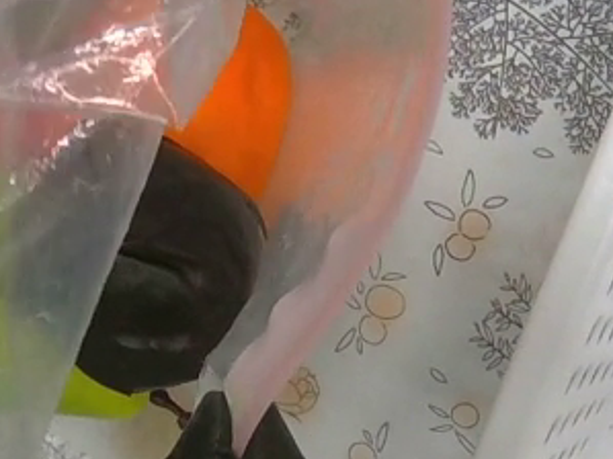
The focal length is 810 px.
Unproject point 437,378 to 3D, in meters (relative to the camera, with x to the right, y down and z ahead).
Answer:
(0.041, 0.047, 0.252)

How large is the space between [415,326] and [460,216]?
37 millimetres

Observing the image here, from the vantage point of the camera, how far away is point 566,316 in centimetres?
15.7

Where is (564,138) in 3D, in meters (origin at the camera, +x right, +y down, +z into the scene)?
(0.074, -0.026, 0.243)

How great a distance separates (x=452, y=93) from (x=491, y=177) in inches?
1.13

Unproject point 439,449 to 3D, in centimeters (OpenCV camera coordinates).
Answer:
(4.2, 6.9, 25.1)

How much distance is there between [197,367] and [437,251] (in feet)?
0.335

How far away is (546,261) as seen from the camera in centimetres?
24.2

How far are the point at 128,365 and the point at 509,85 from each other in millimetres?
143

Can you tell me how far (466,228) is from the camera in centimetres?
25.2

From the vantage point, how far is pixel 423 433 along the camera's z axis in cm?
25.3

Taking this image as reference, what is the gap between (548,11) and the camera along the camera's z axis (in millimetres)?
246

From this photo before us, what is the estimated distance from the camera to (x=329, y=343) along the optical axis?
0.873ft

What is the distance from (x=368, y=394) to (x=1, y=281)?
6.44 inches

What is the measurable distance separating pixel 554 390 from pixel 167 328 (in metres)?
0.081

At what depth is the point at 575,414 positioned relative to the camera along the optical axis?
0.193 m

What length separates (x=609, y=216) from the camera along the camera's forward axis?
155mm

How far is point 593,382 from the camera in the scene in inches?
7.68
